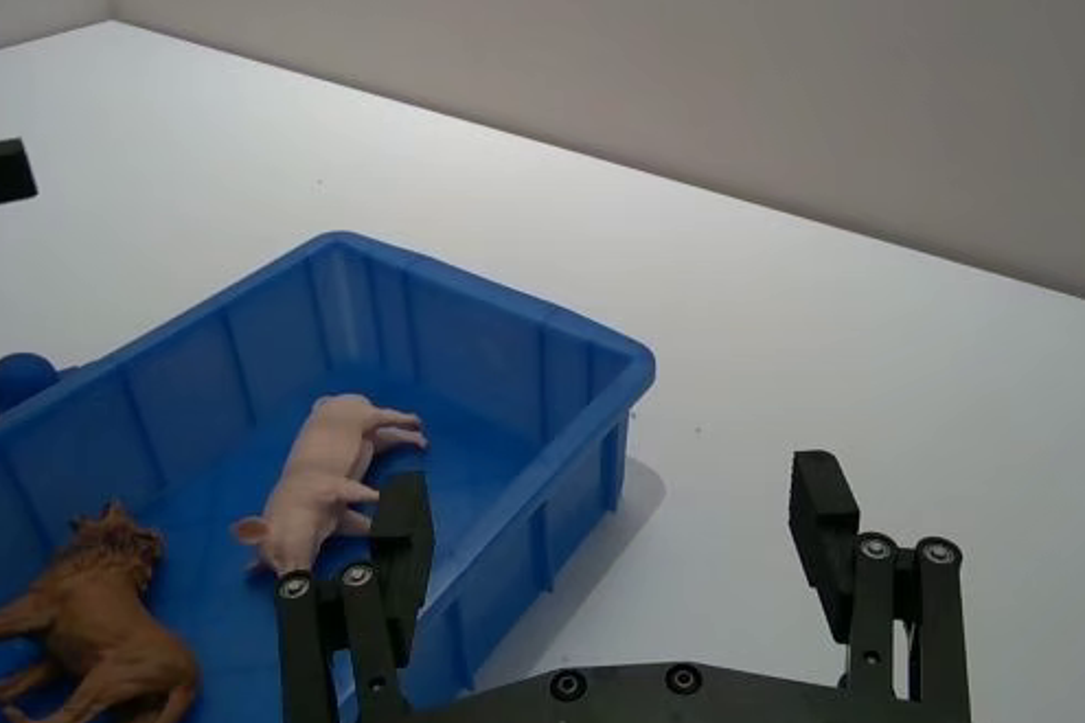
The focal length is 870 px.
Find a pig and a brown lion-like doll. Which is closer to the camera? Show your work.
Pig: at (349, 430), depth ≈ 35.8 cm
Brown lion-like doll: at (90, 621), depth ≈ 27.6 cm
Depths: 27.6 < 35.8
Closer: brown lion-like doll
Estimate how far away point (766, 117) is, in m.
0.564
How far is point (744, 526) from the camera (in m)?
0.359
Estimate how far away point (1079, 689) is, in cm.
29.9
